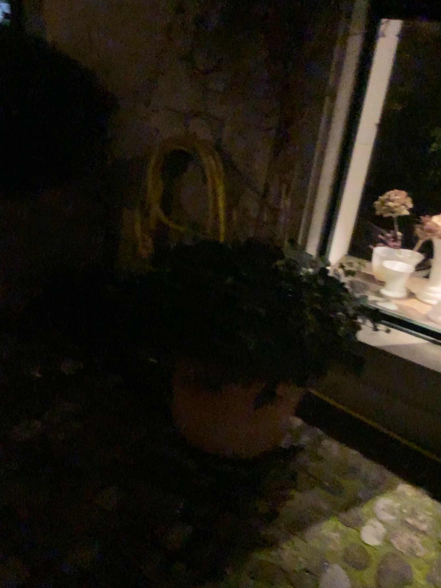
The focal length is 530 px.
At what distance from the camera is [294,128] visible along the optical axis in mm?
1943

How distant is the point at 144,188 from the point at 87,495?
1362 millimetres

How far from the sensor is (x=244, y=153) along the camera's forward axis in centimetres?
201

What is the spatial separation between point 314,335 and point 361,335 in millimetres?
529

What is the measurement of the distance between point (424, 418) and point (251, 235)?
0.95 metres

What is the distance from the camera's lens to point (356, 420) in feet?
6.83

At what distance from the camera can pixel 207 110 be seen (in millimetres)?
2014

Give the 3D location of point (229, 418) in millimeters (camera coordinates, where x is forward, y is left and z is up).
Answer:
(1691, -29, -397)

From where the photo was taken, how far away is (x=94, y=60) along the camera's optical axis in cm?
242

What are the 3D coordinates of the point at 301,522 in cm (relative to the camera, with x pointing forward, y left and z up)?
(162, -25, -70)

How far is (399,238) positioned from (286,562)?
1.54 meters

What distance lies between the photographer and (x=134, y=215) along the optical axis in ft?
8.17

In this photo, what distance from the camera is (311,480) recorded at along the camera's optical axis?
1.77 meters

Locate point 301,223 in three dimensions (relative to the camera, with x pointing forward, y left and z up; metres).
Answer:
(2.07, -0.32, 0.28)

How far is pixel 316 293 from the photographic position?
67.8 inches

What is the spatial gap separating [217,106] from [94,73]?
0.75 m

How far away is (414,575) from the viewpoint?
1520mm

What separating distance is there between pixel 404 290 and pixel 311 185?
0.77m
